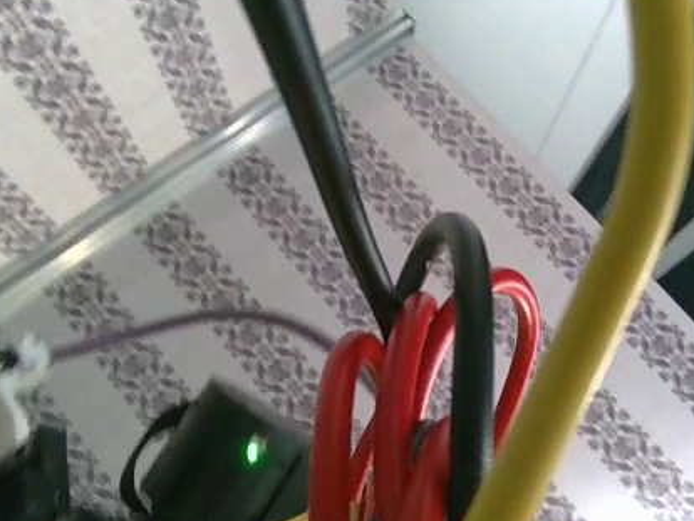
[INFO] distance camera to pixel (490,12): 220.5 centimeters
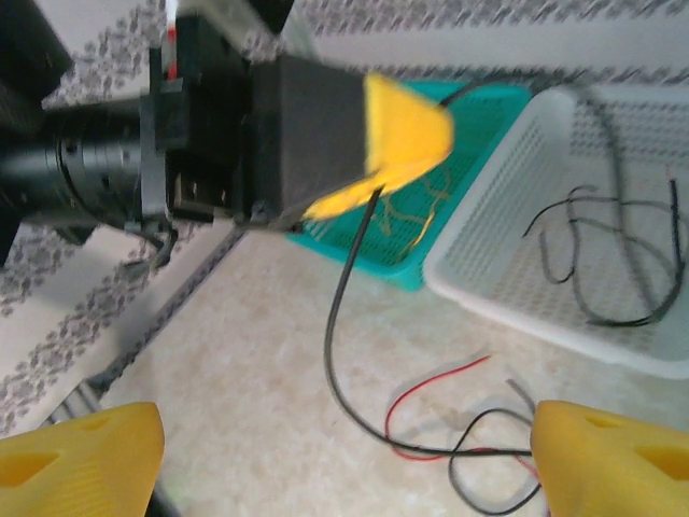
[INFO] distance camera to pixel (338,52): 82.1 centimeters
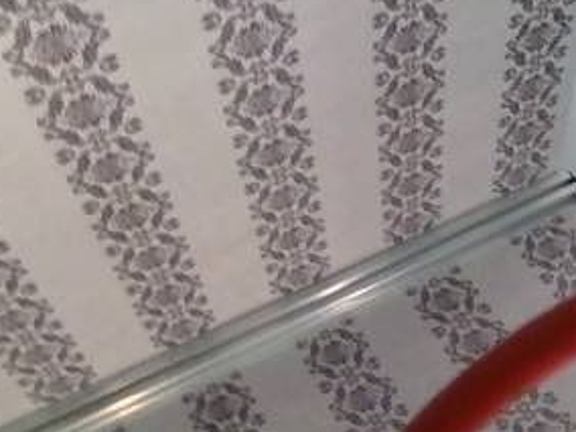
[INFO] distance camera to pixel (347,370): 82.2 centimeters
